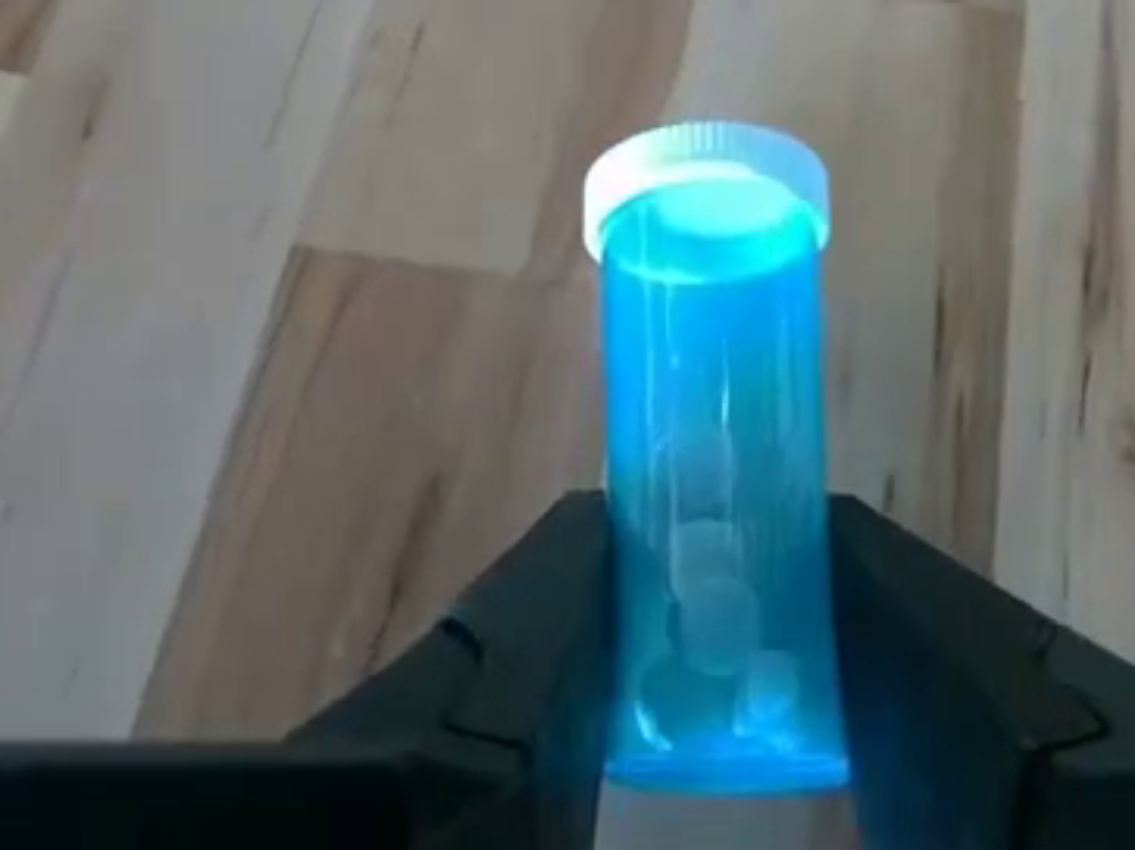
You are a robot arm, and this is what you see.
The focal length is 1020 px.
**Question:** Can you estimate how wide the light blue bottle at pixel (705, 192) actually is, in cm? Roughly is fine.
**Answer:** The light blue bottle at pixel (705, 192): about 2 centimeters.

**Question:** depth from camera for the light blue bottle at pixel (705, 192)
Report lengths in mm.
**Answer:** Close to 101 millimeters.

